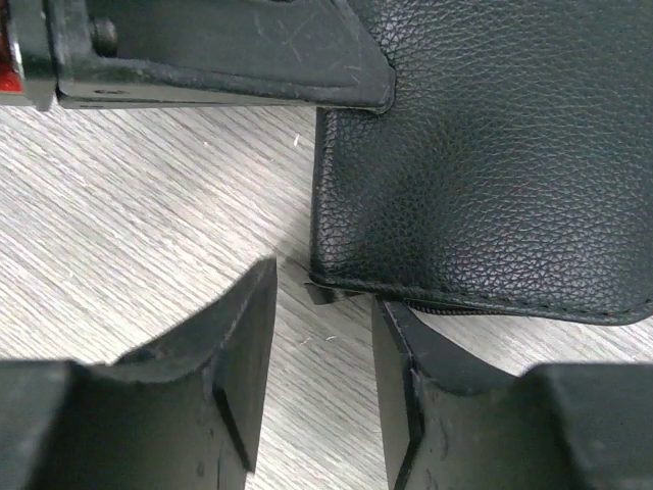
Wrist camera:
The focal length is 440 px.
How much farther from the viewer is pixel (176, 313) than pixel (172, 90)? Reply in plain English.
Pixel (176, 313) is 86 millimetres farther back.
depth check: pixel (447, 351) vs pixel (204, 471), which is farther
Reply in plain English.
Pixel (447, 351) is deeper.
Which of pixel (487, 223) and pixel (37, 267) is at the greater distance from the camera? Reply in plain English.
The farther one is pixel (37, 267).
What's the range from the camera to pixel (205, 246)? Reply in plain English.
Roughly 162 millimetres.
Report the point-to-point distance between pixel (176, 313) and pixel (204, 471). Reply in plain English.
Around 105 millimetres.
